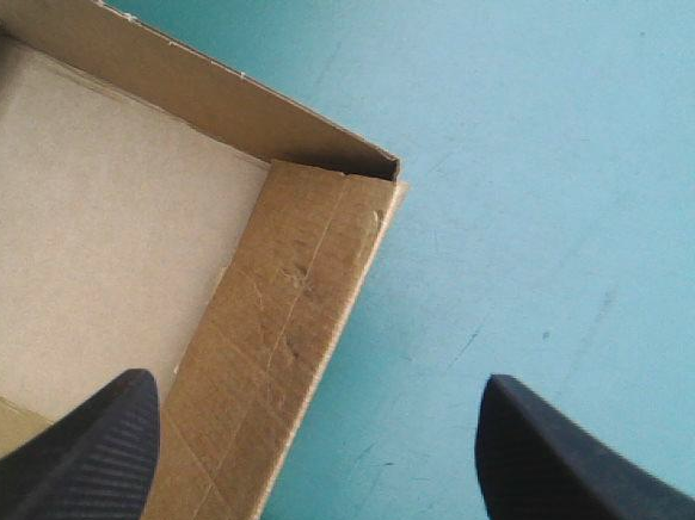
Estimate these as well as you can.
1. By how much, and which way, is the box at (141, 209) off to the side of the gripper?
3.6 inches to the left
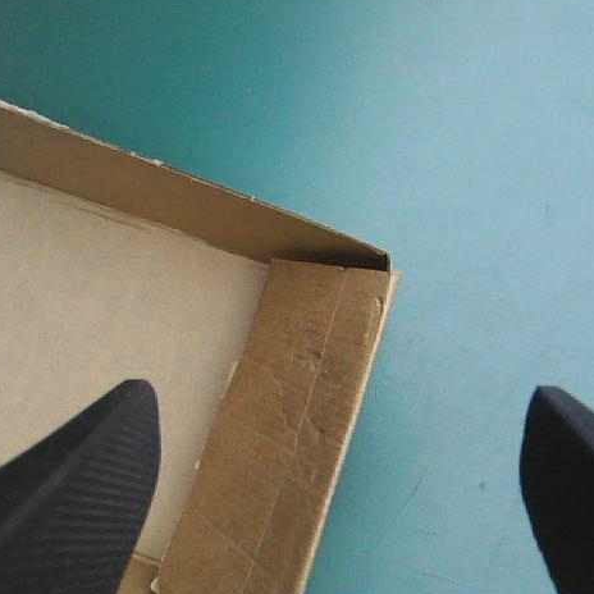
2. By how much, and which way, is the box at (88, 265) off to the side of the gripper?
5.5 inches to the left
